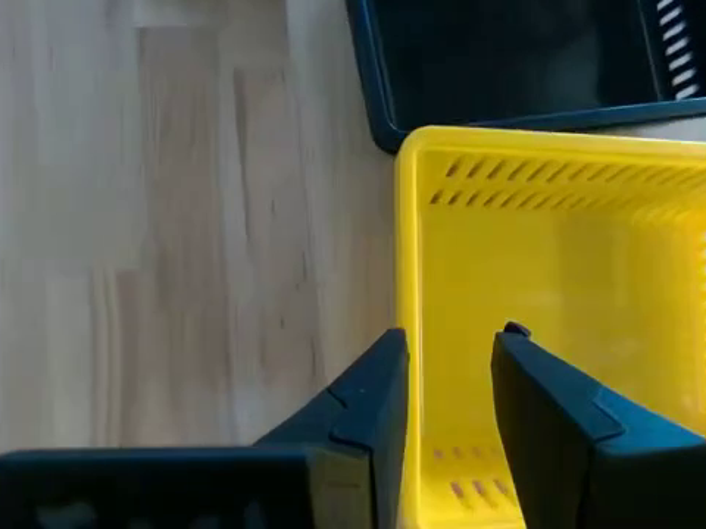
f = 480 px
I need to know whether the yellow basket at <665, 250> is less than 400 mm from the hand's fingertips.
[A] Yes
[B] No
A
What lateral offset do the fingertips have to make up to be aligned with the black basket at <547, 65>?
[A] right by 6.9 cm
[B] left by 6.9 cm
A
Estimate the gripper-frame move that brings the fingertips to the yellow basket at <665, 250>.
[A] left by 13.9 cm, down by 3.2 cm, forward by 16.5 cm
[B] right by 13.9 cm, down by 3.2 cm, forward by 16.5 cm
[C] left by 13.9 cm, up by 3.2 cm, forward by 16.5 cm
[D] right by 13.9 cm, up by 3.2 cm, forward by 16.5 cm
B
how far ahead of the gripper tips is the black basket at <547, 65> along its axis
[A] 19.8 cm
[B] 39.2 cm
A
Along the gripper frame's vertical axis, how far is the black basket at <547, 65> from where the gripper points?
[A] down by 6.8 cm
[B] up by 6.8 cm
B
